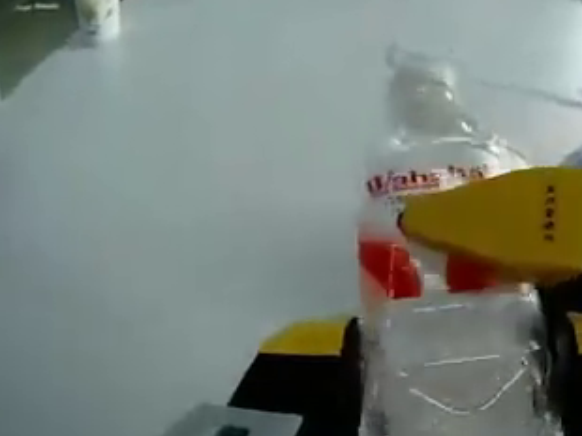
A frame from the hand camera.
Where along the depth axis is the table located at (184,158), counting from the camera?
I'd say 0.311 metres.
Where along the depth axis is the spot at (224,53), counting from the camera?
I'd say 0.423 metres.
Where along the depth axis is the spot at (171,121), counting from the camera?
I'd say 0.342 metres.
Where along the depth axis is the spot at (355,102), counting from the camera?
I'd say 0.362 metres.
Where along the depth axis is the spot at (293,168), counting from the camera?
I'd say 0.304 metres.
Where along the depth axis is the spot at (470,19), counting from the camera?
I'd say 0.530 metres.
